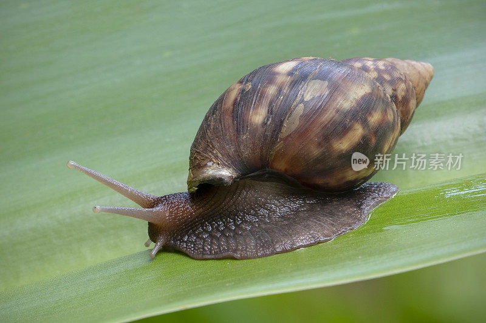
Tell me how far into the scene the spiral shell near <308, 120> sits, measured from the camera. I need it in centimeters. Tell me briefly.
About 16.4 cm from the camera.

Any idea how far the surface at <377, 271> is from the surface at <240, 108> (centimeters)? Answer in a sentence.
I get 5.9 cm.

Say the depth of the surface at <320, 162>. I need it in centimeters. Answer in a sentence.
That's 16.6 cm.

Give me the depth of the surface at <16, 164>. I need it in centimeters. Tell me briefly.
Around 19.3 cm.

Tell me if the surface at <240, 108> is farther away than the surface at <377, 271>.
Yes

